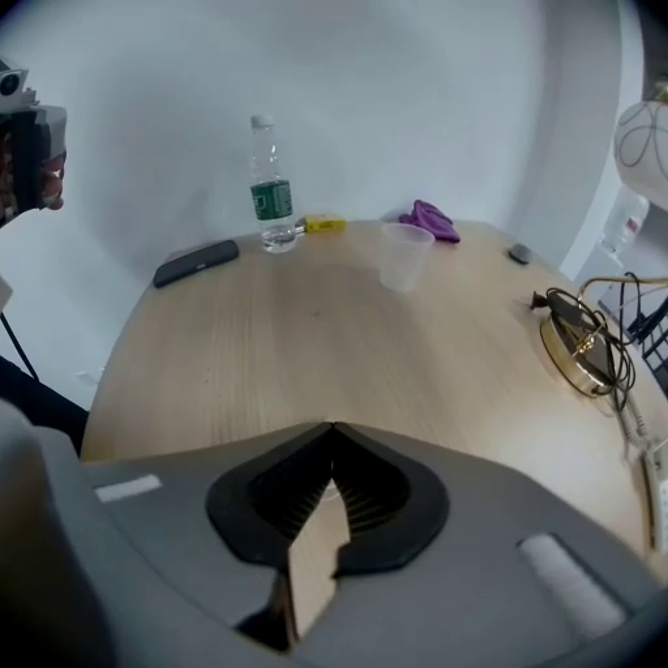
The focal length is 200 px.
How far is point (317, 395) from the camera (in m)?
0.167
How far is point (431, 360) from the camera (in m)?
0.190
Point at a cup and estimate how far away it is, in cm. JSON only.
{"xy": [407, 257], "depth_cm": 23.1}
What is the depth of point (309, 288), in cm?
27.0
